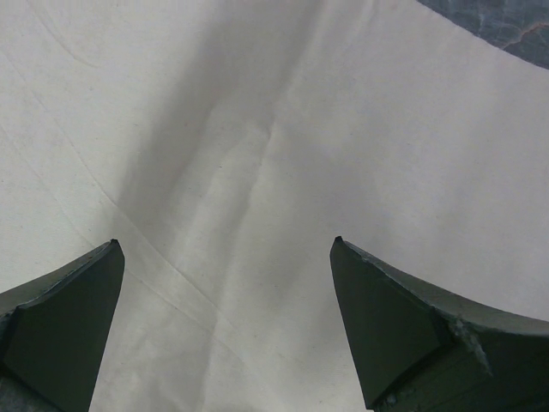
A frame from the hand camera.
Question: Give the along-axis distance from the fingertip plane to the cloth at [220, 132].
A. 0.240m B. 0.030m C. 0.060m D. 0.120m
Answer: D.

